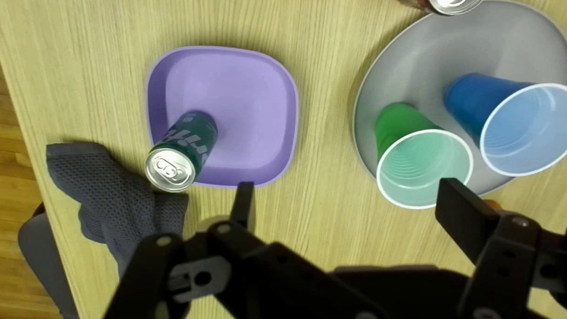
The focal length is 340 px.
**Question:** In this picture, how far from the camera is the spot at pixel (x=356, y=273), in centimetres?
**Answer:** 9.5 centimetres

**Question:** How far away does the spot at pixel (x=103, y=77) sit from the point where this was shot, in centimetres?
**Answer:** 42.0 centimetres

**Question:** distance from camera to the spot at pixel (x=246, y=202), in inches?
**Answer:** 5.3 inches

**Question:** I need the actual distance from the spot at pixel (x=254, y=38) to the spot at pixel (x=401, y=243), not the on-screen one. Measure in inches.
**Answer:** 14.6 inches

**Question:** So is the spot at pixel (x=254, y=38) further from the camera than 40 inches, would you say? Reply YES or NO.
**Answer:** NO

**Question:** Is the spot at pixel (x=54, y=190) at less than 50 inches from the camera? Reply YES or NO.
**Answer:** YES

